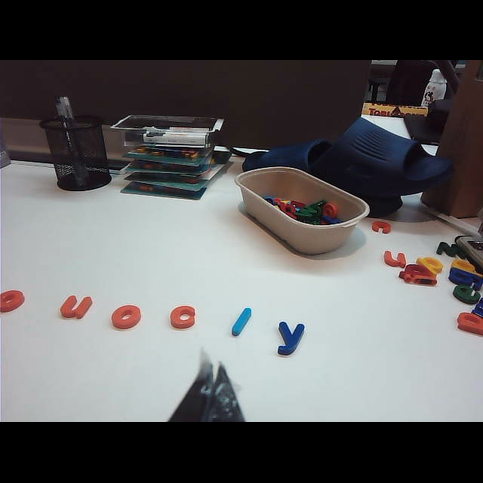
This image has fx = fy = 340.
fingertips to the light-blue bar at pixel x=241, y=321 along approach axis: 16.1 cm
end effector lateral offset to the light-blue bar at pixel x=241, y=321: right by 0.2 cm
